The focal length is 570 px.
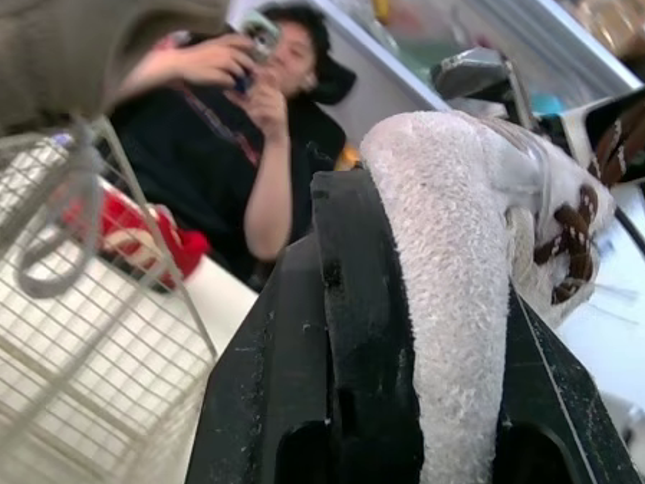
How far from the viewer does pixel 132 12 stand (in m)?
0.22

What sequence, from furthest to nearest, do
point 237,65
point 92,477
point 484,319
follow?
1. point 237,65
2. point 92,477
3. point 484,319

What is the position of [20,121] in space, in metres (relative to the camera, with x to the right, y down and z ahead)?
(-0.122, -0.049, 0.225)

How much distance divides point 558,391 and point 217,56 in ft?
3.27

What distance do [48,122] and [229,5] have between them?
93mm

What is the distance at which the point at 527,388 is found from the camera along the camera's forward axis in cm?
6.2

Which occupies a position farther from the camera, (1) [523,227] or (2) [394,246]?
(1) [523,227]

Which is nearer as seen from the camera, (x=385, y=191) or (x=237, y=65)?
(x=385, y=191)

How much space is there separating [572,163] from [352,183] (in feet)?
0.22

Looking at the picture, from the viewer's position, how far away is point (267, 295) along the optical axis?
78mm

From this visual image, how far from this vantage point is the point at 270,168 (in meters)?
1.09

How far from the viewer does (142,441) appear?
0.38 m

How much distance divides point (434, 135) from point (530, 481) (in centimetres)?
4.2

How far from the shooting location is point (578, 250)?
126 mm

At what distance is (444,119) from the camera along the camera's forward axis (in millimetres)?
77

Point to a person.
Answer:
(243, 132)

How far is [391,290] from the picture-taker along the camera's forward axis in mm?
63

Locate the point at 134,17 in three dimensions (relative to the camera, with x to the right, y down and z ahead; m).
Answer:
(-0.076, -0.090, 0.222)
